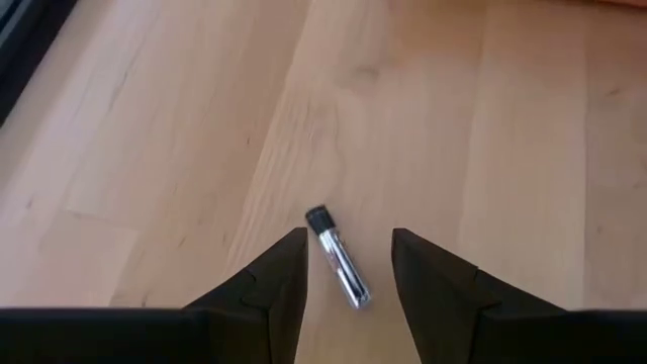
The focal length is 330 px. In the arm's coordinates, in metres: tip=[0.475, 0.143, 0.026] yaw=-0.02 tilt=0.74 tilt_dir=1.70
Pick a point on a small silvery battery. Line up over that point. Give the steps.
Small silvery battery: pixel (340, 257)
Spot straight below the gripper: (360, 256)
Offset right in the image ≈ -0.008 m
Offset up in the image ≈ 0.000 m
Image right, in the arm's axes = (cos(yaw), sin(yaw)) = (cos(-0.02), sin(-0.02)) = (1.000, -0.020)
Image up, in the arm's axes = (-sin(yaw), cos(yaw)) = (0.020, 1.000)
Move = offset right · image right + offset up · image up = -0.008 · (1.000, -0.020) + 0.000 · (0.020, 1.000) = (-0.008, 0.000) m
New position = tip + move = (0.475, 0.143) + (-0.008, 0.000) = (0.467, 0.143) m
Distance to move = √((-0.008)² + 0.000²) = 0.008 m
Lined up already (within 0.02 m)? 0.008 < 0.02, so yes
